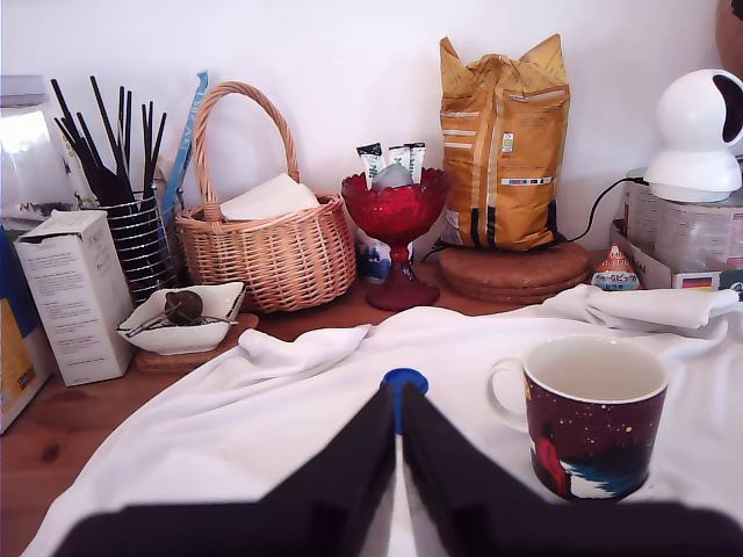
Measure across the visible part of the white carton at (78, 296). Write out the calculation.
Actual size: about 9.1 cm
Edge pixels: (37, 309), (126, 283)
Apparent size = sqrt((126 - 37)^2 + (309 - 283)^2) = 93 px
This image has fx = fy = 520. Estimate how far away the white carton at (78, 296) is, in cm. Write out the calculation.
Distance from the camera = focal length * actual size / apparent size = 520 * 9.1 / 93 = 50.9 cm
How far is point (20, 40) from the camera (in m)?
0.690
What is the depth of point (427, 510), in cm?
9.0
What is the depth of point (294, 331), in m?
0.606
